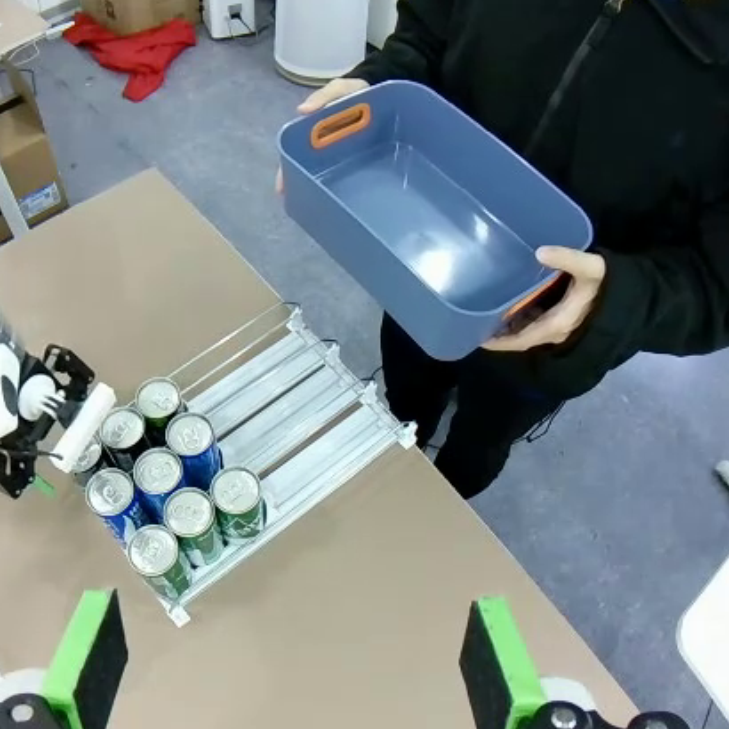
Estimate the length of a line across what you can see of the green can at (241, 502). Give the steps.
True size ≈ 4.6 cm
Endpoints: (216, 508), (261, 498)
Size in pixels = √((261 - 216)² + (508 - 498)²) = 46 px
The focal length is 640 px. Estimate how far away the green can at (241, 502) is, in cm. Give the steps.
Distance = focal length · true size / size in pixels = 640 · 4.6 / 46 = 64.0 cm
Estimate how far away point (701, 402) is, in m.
1.86
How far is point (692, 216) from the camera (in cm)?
54.8
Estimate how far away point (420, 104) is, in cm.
61.4
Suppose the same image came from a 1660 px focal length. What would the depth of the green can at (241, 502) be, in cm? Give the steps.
Distance = focal length · true size / size in pixels = 1660 · 4.6 / 46 = 166.0 cm
